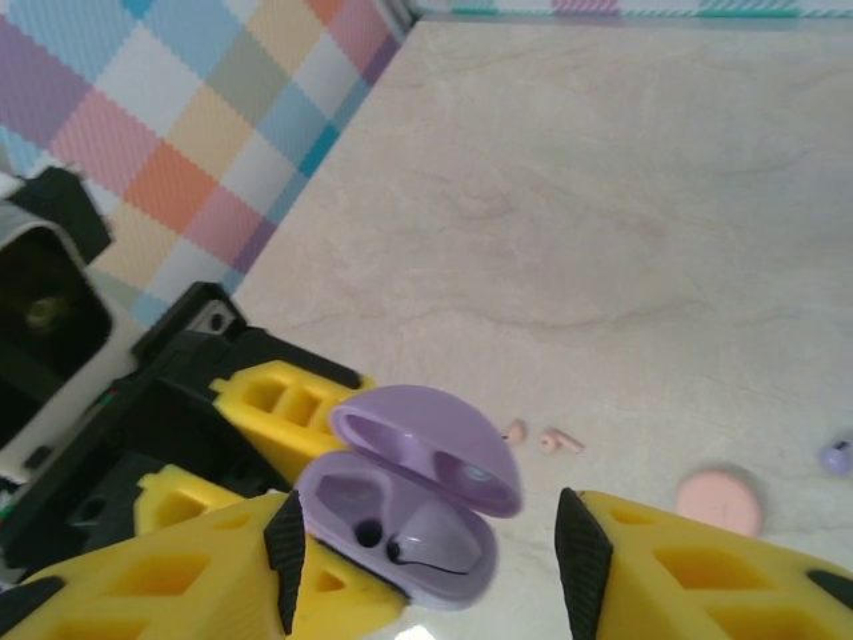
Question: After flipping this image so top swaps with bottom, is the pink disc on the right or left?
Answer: right

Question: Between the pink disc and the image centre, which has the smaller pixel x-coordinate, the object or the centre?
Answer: the centre

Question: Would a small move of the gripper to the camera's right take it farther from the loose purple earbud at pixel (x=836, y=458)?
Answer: no

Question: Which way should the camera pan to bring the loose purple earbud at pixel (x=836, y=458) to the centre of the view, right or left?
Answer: right

